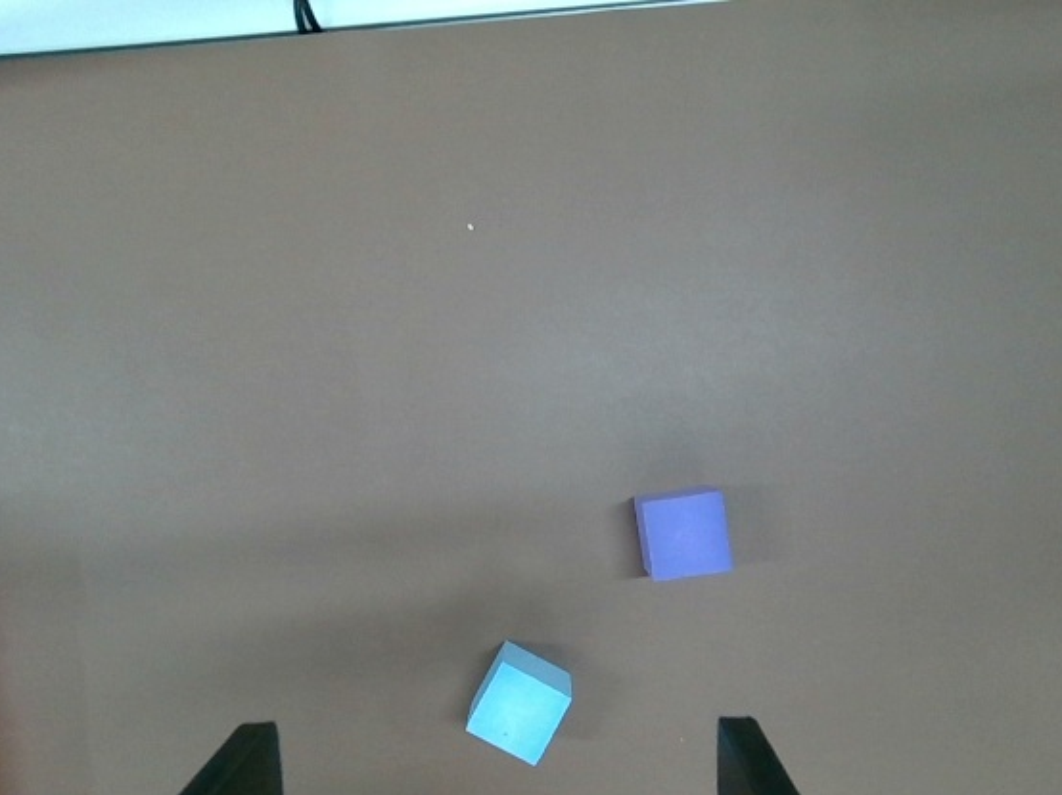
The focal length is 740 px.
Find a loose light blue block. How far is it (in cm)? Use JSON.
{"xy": [516, 704], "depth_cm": 55.2}
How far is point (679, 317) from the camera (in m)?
0.60
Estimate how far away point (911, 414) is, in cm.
60.2
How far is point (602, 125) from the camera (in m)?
0.59
